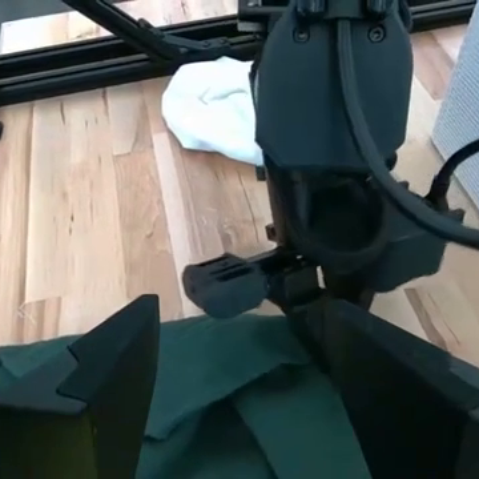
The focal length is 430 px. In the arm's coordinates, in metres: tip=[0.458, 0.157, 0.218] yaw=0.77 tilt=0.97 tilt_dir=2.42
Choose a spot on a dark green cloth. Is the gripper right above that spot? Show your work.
Dark green cloth: at (249, 418)
Where the gripper would land: (258, 451)
Offset right in the image ≈ -0.005 m
Offset up in the image ≈ 0.021 m
Image right, in the arm's axes = (cos(yaw), sin(yaw)) = (cos(0.77), sin(0.77)) = (0.718, 0.696)
Image up, in the arm's axes = (-sin(yaw), cos(yaw)) = (-0.696, 0.718)
Move = offset right × image right + offset up × image up = -0.005 × (0.718, 0.696) + 0.021 × (-0.696, 0.718) = (-0.018, 0.012) m
Target = tip + move = (0.458, 0.157) + (-0.018, 0.012) = (0.440, 0.169) m
Distance to move = √((-0.018)² + 0.012²) = 0.022 m
Lined up (within 0.02 m)? 0.022 ≥ 0.02, so no
